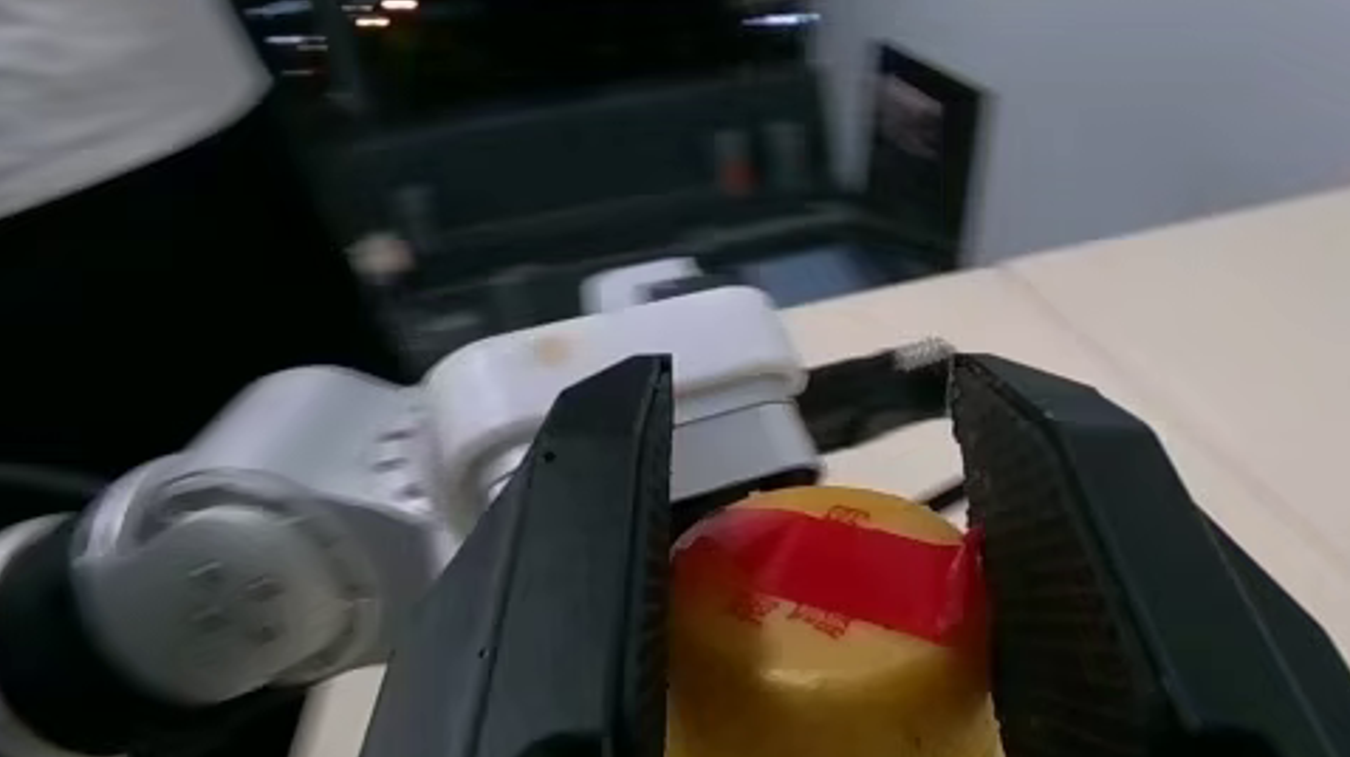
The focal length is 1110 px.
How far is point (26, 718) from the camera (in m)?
0.236
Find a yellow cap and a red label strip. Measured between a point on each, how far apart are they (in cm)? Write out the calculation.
Yellow cap: at (831, 744), depth ≈ 8.4 cm
Red label strip: at (831, 566), depth ≈ 9.1 cm
Offset across the image ≈ 1.2 cm
Depth offset = 9.1 - 8.4 = 0.7 cm
Straight-line distance = √(offset across the image² + depth offset²) = √(1.2² + 0.7²) = 1.4 cm
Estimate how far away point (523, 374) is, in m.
0.139
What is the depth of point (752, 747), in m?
0.087
